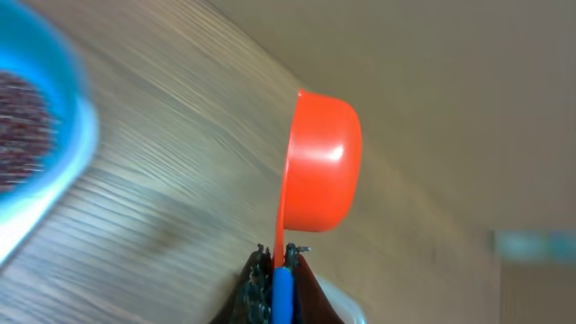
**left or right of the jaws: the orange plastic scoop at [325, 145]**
right

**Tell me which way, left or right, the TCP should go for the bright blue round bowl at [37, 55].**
left

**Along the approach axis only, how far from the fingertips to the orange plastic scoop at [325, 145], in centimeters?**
3.6 cm

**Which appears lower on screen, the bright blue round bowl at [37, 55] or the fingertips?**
the fingertips

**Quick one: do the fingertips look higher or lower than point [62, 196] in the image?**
lower

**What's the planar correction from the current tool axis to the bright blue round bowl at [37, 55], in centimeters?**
left 20.1 cm / up 5.2 cm

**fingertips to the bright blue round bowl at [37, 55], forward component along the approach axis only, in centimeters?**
17.4 cm

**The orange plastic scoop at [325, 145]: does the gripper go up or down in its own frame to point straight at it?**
up

